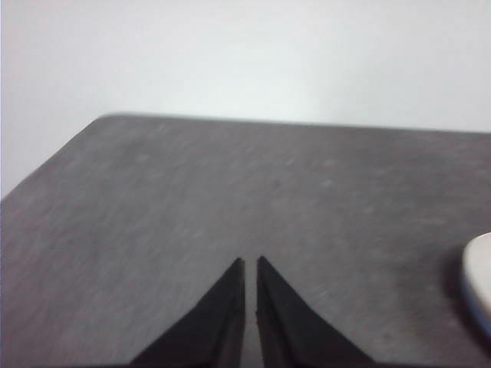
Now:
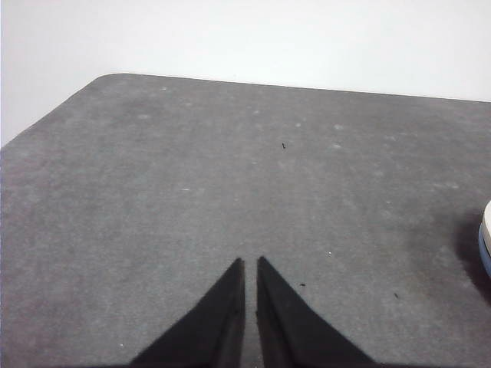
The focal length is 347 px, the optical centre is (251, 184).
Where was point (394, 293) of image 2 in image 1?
[385, 333]
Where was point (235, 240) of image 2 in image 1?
hidden
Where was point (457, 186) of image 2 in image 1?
[443, 221]
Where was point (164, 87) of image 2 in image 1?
[162, 126]
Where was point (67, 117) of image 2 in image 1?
[69, 161]
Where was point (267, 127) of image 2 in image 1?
[261, 165]
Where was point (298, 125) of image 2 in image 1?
[291, 162]
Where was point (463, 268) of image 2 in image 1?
[450, 307]
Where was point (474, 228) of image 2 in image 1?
[460, 264]
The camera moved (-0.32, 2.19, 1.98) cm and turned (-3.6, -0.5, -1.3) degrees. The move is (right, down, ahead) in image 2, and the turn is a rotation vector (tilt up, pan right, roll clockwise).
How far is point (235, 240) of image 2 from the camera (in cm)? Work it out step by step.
In image 1: hidden, so can't triangulate
Depth by eye ≈ 31.0 cm
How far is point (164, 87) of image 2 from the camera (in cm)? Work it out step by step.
In image 1: (162, 126)
Lens distortion: small
With the camera's turn undone = (162, 126) rotated by (3.6, 0.5, 1.3) degrees = (166, 101)
Shift in y = 101 - 87 = 14 px
Pixels from centre = 101 - 184 = -83 px
Depth = (focal length · move down - pixels from centre · move ahead) / shift = (347 · 2.19 - (-83) · 1.98) / 14 = (759.93 - (-164.34)) / 14 = 924.27 / 14 = 66.0 cm
